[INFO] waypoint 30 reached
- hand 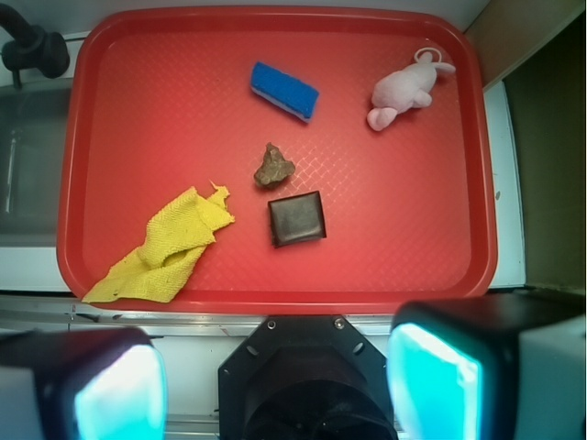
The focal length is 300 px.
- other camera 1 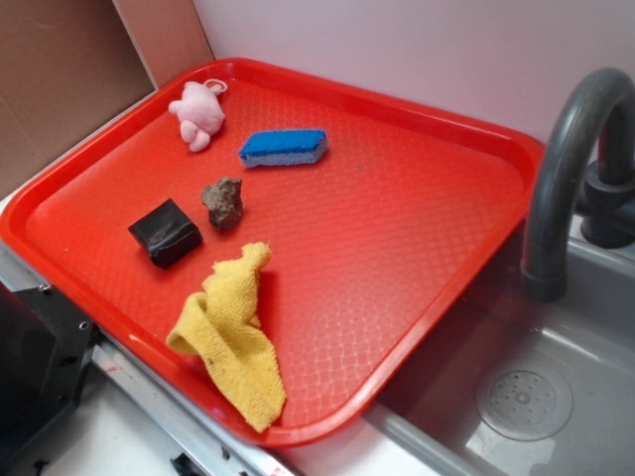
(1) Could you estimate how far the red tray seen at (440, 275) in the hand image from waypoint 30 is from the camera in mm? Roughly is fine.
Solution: 294
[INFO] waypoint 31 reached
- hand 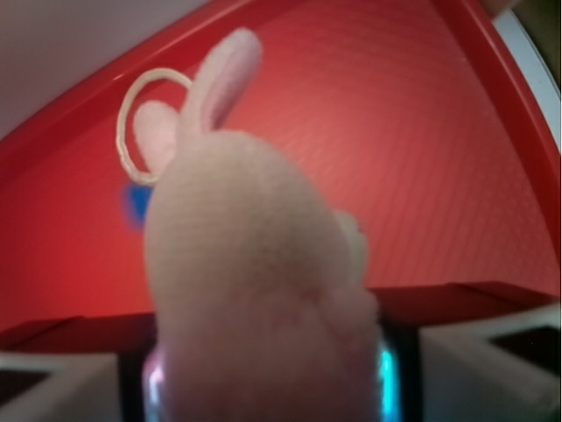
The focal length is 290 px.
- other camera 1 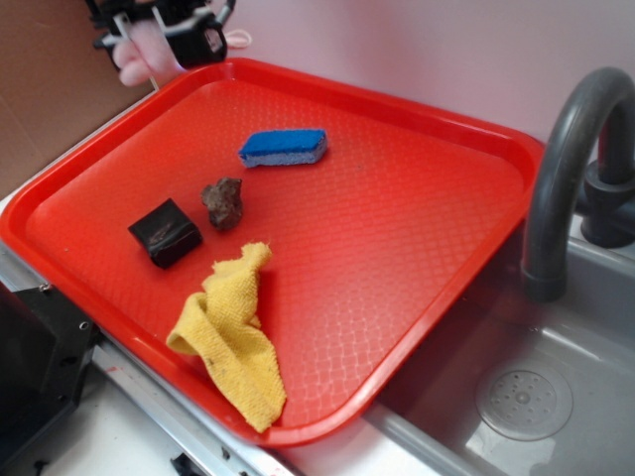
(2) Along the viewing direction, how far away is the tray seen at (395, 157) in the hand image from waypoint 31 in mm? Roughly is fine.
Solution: 175
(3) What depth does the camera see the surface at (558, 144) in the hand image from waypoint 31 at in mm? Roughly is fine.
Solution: 167
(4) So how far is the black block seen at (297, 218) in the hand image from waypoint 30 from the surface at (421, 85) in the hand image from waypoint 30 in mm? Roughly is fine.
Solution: 170
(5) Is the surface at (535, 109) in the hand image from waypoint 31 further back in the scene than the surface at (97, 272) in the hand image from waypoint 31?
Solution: No.
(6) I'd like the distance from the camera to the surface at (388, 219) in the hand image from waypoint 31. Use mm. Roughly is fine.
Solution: 178
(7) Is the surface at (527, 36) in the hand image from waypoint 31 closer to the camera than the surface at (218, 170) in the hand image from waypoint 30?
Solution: Yes.
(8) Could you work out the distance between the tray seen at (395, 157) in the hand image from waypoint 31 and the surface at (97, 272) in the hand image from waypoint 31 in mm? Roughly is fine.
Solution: 210
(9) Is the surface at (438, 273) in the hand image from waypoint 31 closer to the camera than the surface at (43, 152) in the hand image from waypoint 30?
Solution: Yes.
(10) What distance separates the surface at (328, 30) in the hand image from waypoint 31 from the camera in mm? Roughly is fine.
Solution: 171
